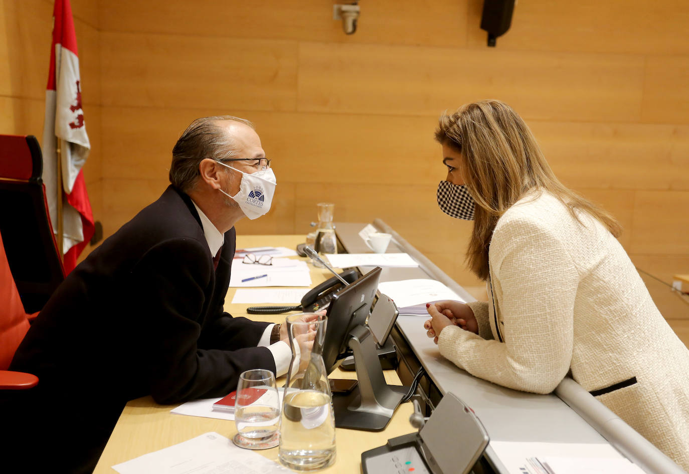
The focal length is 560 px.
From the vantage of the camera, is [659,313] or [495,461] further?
[659,313]

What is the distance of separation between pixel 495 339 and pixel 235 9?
11.1ft

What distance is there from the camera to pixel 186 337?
126 cm

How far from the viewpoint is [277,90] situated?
411cm

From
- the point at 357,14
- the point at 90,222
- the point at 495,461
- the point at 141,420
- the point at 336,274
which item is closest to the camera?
the point at 495,461

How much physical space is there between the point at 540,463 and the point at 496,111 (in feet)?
2.88

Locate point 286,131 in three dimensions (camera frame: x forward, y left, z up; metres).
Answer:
(4.17, 0.43, 0.79)

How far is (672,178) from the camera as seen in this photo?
446 centimetres

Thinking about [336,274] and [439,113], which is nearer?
[336,274]

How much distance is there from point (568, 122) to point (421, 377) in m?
3.51

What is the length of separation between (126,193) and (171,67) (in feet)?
3.21

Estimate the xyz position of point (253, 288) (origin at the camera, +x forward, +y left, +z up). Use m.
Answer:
(2.28, 0.37, -0.21)

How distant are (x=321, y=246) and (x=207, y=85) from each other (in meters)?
1.93

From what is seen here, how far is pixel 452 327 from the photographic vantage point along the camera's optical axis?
140cm

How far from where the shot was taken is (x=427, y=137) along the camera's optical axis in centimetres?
429

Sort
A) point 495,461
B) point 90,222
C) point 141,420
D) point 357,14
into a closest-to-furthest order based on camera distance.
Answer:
point 495,461 → point 141,420 → point 90,222 → point 357,14

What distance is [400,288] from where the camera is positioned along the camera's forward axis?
1996 millimetres

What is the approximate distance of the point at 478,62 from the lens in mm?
4195

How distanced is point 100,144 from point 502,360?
11.8ft

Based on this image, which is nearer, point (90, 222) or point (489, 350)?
point (489, 350)

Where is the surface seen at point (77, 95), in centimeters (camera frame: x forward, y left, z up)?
(294, 140, 74)

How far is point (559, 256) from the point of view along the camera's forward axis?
3.97ft

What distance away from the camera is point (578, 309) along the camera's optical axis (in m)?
1.29
